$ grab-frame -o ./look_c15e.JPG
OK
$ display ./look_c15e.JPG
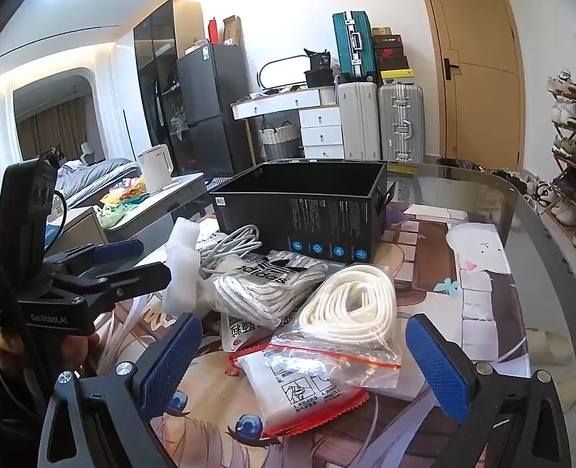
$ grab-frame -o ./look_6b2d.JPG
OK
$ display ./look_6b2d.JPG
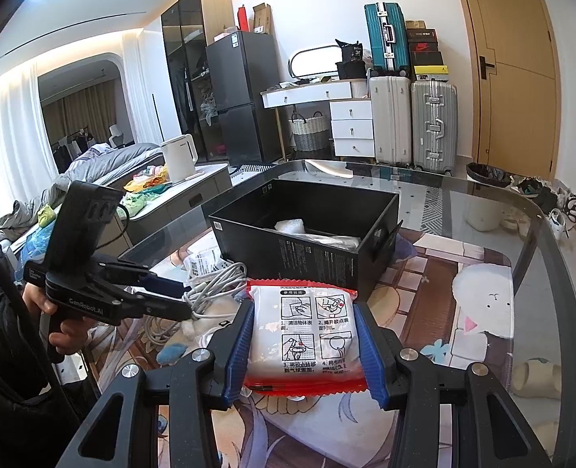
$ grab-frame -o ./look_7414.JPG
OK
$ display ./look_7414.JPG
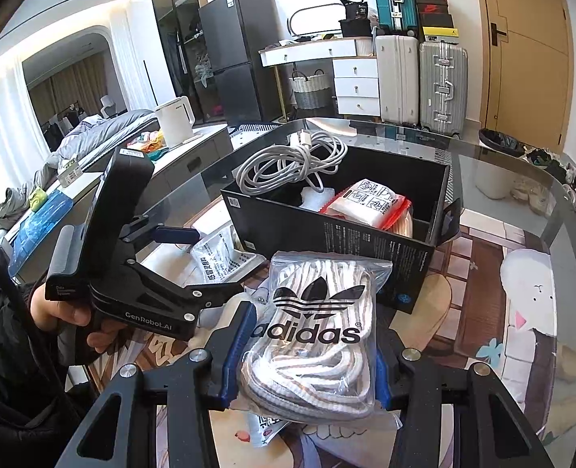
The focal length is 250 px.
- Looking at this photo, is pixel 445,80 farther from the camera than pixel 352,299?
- yes
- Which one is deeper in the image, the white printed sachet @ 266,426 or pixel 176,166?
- pixel 176,166
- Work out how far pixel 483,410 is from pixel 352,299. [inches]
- 2.8 inches
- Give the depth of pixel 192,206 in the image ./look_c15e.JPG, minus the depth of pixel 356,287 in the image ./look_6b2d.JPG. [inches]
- 12.3 inches
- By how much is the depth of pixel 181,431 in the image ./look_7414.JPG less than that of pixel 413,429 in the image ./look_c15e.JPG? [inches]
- 2.0 inches
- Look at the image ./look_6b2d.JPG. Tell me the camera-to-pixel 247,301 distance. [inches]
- 4.6 inches
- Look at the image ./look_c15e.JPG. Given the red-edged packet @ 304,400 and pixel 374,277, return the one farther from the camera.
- pixel 374,277
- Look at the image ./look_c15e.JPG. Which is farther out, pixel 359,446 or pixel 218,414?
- pixel 218,414
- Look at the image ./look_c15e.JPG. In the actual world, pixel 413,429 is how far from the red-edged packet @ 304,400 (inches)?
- 2.7 inches
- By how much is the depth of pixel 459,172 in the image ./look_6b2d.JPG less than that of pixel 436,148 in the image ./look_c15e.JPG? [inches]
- 14.0 inches
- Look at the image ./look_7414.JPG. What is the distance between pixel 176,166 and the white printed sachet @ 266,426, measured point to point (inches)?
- 39.1 inches
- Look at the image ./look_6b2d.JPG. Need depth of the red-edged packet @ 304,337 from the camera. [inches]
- 3.9 inches
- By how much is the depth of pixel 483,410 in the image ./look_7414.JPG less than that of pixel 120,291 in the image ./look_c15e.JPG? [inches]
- 3.4 inches
